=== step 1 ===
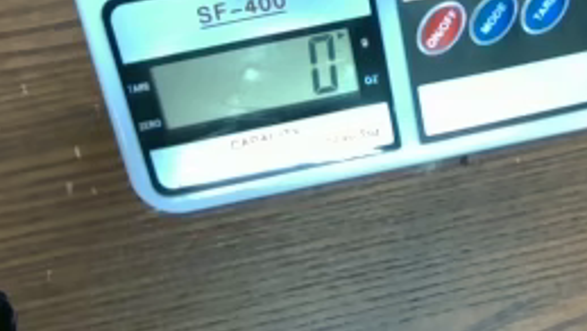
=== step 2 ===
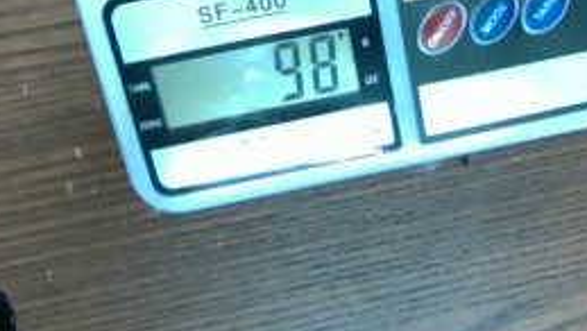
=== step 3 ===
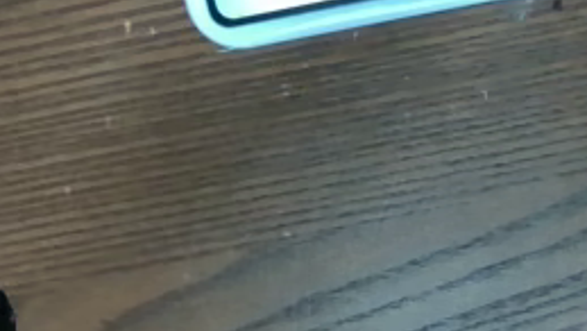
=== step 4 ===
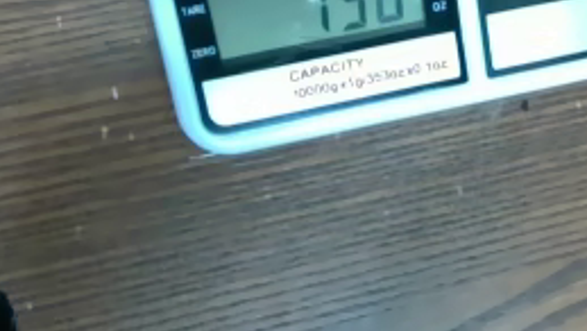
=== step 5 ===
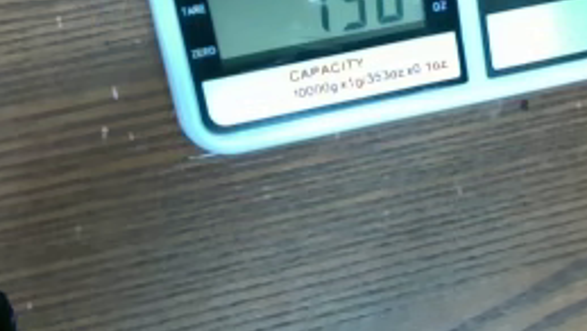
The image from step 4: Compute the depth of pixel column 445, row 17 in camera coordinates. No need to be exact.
About 18 cm
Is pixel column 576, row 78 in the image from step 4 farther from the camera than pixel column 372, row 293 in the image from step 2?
No
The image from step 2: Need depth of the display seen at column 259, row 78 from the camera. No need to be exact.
About 20 cm
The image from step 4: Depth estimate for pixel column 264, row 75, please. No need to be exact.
About 19 cm
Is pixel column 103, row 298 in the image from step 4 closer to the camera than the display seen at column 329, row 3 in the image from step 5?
No
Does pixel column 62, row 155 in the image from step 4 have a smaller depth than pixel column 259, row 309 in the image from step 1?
Yes
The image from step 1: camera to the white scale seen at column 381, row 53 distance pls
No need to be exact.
About 19 cm
